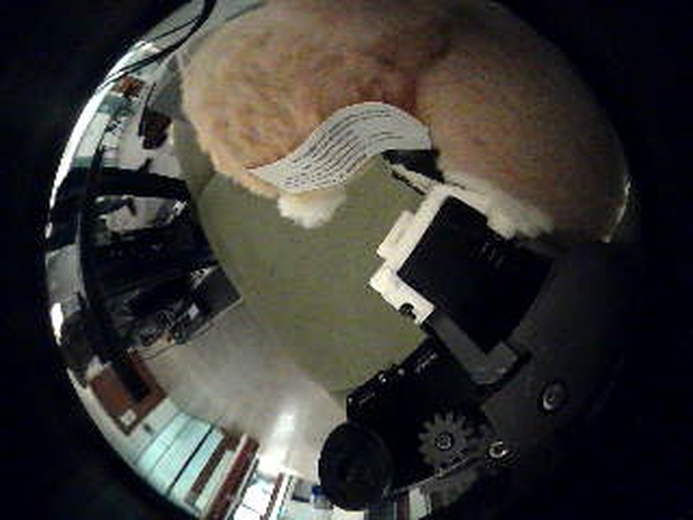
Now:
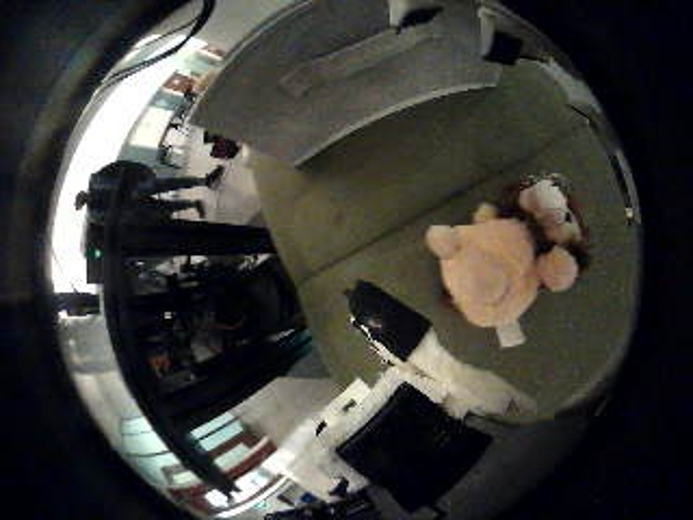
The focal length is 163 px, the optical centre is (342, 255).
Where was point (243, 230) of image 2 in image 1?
[167, 177]
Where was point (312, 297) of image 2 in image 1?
[205, 202]
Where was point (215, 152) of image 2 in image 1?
[146, 144]
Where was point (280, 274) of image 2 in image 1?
[194, 216]
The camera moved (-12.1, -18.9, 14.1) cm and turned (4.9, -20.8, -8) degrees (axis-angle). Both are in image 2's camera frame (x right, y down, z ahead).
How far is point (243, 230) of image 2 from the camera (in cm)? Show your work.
Same point in image 1: (167, 177)
Lens distortion: too large to triangulate
Depth ≈ 29.3 cm
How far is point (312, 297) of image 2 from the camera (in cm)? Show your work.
Same point in image 1: (205, 202)
Lens distortion: too large to triangulate
Depth ≈ 24.4 cm
